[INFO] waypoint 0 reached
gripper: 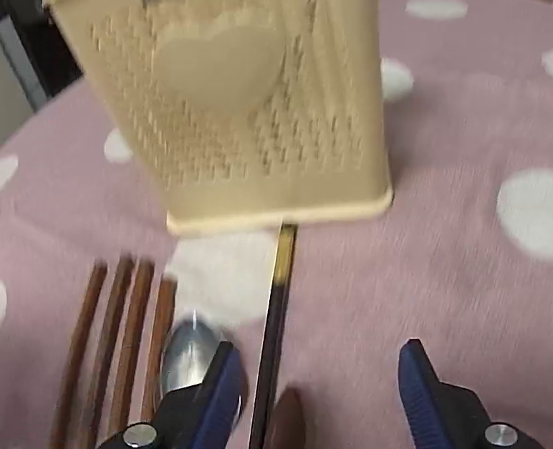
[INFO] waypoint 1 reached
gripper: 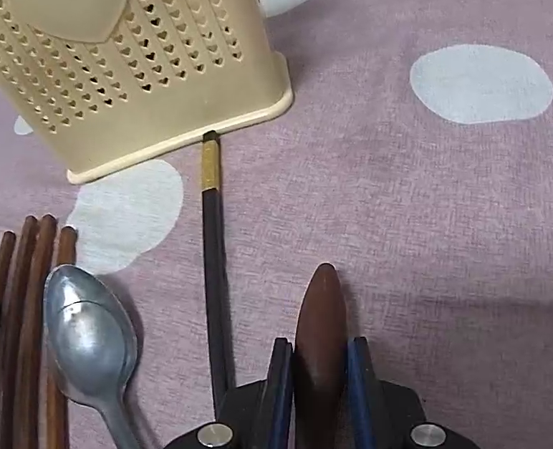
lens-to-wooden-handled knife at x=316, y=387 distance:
0.111 m
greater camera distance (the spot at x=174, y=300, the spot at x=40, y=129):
the spot at x=40, y=129
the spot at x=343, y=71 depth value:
0.217 m
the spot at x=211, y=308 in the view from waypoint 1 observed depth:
0.152 m
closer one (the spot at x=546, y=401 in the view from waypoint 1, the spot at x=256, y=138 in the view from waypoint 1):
the spot at x=546, y=401 in the view from waypoint 1
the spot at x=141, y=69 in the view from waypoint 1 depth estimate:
0.182 m
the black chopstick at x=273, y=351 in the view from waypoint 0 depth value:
0.187 m
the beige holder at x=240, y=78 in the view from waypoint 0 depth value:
0.180 m
